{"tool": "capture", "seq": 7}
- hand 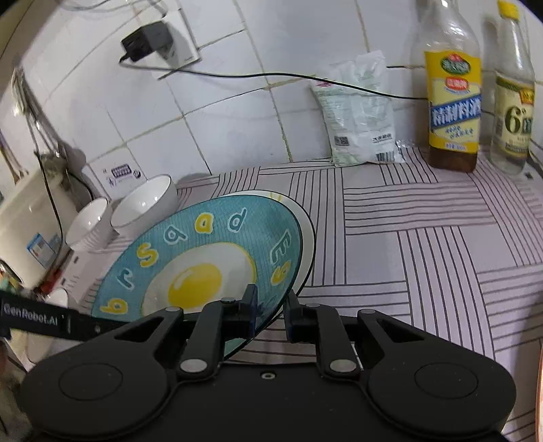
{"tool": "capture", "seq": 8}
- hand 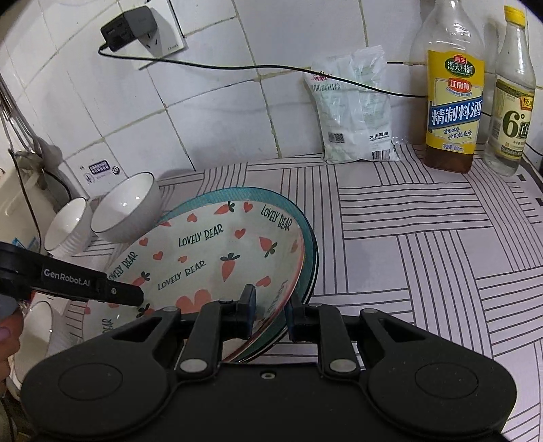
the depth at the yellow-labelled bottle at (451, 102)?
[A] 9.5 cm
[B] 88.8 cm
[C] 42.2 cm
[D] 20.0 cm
D

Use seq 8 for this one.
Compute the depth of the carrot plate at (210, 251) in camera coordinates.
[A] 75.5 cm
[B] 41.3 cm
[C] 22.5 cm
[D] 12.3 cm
C

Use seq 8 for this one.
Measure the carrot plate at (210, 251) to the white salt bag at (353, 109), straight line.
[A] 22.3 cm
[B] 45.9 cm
A

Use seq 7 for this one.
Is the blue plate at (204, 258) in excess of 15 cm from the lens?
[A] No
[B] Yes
B

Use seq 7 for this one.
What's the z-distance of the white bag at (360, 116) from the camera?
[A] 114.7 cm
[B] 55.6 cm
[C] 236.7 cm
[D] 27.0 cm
D

